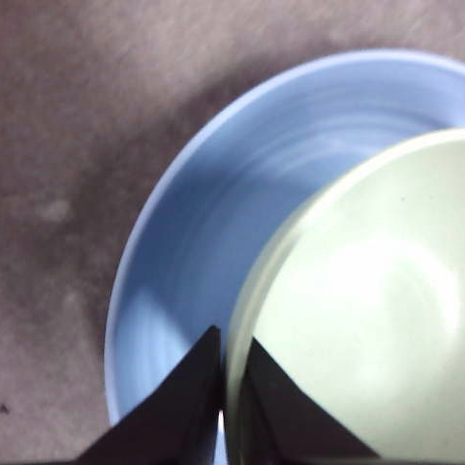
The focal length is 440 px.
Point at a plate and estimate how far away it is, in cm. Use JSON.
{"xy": [193, 243], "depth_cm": 15.2}
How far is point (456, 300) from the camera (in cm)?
16.4
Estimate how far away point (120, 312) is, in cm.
13.6
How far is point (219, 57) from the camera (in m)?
0.163
